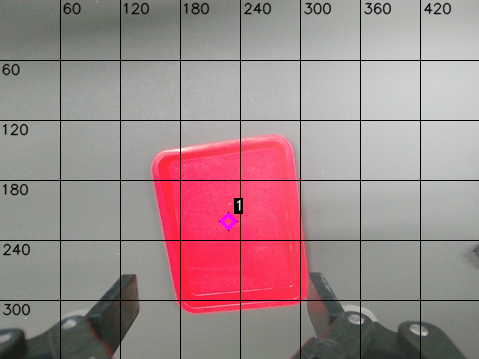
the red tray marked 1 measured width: 27.1 centimetres
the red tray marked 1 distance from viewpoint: 57.6 centimetres
